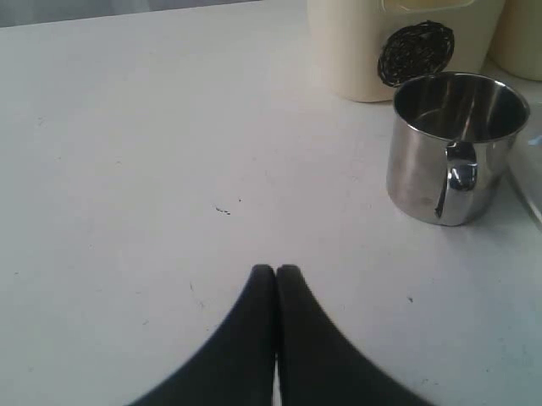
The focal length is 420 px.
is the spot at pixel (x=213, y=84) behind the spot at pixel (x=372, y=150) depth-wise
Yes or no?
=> Yes
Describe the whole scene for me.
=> A shiny metal mug with a handle stands on a pale, lightly marked surface toward the upper right. Behind it is a cream-colored container with a dark round patch on its front, and part of another cream object shows in the corner. Two dark gripper fingers come up from the bottom edge, and most of the surface is empty.
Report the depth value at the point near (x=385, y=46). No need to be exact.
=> 37cm
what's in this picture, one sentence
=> A wrist-camera view of a pale tabletop with a shiny metal mug and cream-colored containers at the upper right, and dark gripper fingers at the bottom.
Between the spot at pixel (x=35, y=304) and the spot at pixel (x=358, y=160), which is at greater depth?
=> The spot at pixel (x=358, y=160)
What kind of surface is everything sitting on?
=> It's a flat, whitish surface with a few small dark marks and scuffs.
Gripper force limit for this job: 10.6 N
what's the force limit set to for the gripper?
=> The gripper force limit is 10.6 N.
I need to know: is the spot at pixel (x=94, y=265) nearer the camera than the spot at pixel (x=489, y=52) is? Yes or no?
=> Yes
